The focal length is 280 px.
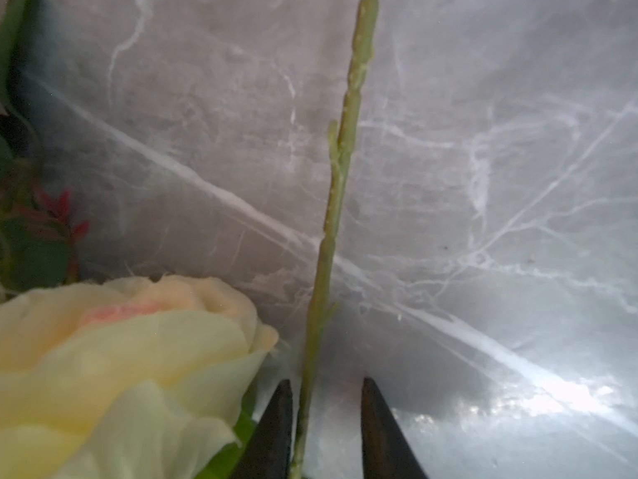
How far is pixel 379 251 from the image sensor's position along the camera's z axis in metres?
0.088

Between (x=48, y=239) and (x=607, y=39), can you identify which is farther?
(x=48, y=239)

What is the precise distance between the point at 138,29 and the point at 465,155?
11.9 cm

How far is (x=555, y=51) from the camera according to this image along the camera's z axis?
66 mm

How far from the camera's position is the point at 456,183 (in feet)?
0.256

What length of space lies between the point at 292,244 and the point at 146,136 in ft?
0.228

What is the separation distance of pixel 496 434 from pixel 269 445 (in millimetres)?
72

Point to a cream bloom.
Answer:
(101, 358)

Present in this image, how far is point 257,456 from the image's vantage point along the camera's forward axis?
6.4cm

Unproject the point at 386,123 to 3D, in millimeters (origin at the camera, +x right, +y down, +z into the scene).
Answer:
(20, -32, 81)

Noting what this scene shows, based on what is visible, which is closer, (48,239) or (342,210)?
(342,210)

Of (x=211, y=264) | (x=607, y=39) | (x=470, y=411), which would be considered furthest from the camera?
(x=211, y=264)

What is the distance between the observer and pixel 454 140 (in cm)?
7.6

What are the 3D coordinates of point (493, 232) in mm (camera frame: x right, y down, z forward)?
(49, -2, 77)

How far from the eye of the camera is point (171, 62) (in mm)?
100

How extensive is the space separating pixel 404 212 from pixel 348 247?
0.067ft

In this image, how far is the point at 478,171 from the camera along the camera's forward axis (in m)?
0.076

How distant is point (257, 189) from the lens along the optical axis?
0.098 m
